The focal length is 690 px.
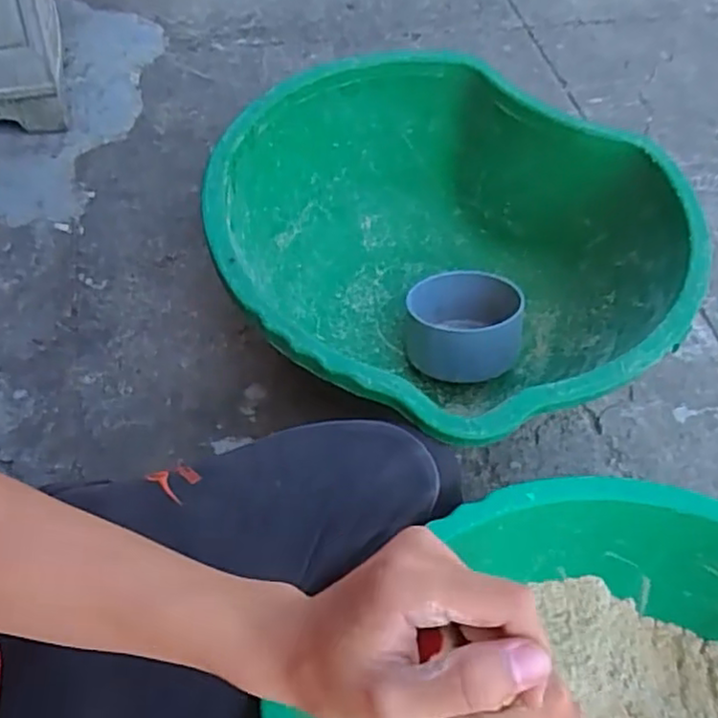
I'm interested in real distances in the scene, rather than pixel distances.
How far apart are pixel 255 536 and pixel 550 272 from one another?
1.768ft

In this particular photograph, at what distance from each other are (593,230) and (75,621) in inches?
26.78

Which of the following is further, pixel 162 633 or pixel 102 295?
pixel 102 295

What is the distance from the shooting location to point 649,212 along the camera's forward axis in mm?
740

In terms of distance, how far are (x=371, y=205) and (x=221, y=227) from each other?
0.300 m

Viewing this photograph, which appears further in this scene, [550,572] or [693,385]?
[693,385]

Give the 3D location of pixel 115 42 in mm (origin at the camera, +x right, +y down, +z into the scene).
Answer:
(-395, -508, 1123)

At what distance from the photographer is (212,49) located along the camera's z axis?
43.95 inches

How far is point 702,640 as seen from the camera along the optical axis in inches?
22.30

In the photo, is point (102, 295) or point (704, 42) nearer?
point (102, 295)

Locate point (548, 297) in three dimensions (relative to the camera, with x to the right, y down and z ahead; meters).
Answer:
(0.223, -0.072, 0.846)

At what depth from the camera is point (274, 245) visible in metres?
0.780

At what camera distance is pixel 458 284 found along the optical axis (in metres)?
0.786

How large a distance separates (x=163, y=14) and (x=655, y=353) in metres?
1.005

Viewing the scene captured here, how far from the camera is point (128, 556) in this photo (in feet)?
1.078

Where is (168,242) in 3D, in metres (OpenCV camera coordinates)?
(-0.241, -0.145, 0.860)

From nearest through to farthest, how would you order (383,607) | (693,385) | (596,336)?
(383,607)
(596,336)
(693,385)

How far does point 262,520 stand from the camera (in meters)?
0.456

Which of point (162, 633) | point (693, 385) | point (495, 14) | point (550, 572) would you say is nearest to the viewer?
point (162, 633)

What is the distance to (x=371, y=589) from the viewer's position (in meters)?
0.265

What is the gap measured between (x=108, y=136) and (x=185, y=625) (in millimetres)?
854

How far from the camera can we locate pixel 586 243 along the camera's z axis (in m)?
0.809

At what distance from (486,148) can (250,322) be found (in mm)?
330
